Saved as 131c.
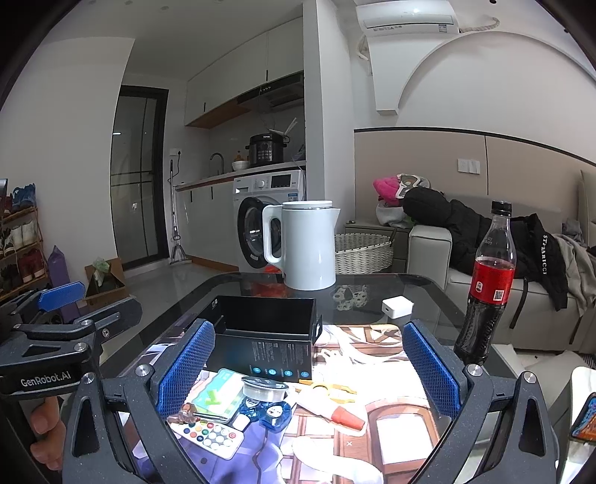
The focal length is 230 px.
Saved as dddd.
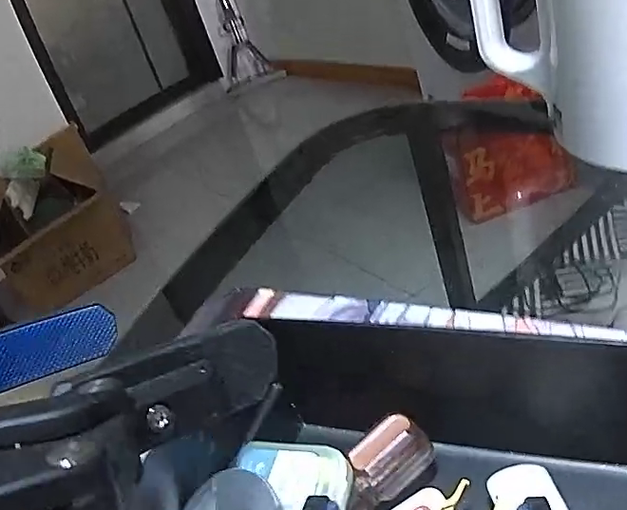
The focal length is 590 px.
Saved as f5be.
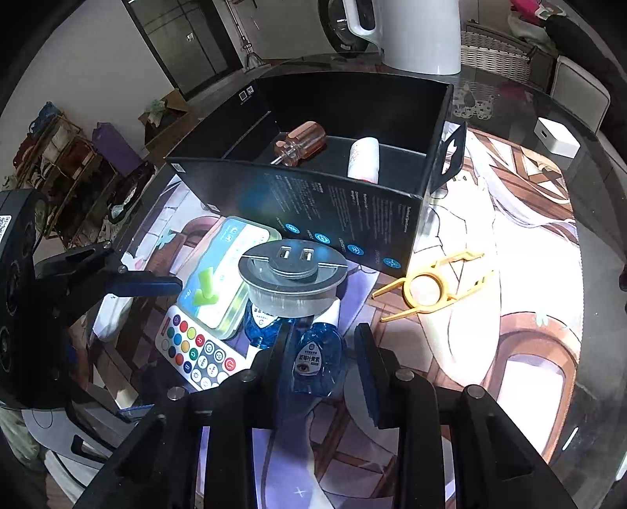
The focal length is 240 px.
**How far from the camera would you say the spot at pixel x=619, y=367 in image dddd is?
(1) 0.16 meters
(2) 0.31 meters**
(1) 0.16 meters

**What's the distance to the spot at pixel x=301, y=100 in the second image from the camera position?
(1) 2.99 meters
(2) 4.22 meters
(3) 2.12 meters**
(3) 2.12 meters

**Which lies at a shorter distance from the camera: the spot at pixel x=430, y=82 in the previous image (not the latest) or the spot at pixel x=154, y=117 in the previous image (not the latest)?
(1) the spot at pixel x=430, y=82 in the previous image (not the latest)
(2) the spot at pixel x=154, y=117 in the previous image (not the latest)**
(1) the spot at pixel x=430, y=82 in the previous image (not the latest)

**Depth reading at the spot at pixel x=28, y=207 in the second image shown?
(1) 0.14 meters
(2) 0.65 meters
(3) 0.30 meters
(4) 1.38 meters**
(4) 1.38 meters

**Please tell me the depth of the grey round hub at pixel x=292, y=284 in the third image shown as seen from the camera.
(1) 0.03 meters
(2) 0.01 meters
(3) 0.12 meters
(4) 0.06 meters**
(3) 0.12 meters

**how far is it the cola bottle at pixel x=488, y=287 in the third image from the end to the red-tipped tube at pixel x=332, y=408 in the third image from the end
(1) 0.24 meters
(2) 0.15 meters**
(1) 0.24 meters

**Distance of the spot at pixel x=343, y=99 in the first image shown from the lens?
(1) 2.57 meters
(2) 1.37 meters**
(2) 1.37 meters

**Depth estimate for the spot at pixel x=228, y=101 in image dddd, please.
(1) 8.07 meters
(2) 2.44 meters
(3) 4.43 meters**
(2) 2.44 meters

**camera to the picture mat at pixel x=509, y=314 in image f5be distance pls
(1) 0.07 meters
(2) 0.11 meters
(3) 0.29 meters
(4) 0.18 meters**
(2) 0.11 meters

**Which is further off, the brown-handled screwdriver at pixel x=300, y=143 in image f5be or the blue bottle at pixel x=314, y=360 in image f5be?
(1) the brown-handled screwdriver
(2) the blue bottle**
(1) the brown-handled screwdriver

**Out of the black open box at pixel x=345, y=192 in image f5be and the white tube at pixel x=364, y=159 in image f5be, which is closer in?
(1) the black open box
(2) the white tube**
(1) the black open box

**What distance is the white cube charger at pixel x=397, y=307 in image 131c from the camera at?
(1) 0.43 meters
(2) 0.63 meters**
(1) 0.43 meters

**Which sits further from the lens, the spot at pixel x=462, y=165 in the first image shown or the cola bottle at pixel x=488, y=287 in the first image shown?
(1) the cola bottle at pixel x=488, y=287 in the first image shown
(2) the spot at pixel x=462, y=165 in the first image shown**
(2) the spot at pixel x=462, y=165 in the first image shown

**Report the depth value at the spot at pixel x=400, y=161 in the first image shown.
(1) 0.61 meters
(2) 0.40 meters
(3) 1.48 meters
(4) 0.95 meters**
(3) 1.48 meters

